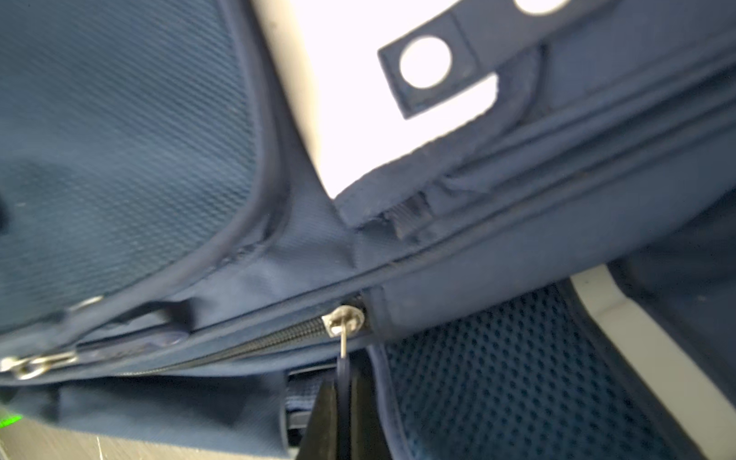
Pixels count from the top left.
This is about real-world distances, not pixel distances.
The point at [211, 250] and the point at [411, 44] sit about 3 inches from each other.
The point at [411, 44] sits 3 inches from the camera.
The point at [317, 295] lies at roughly 4 inches from the camera.
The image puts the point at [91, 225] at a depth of 3 inches.
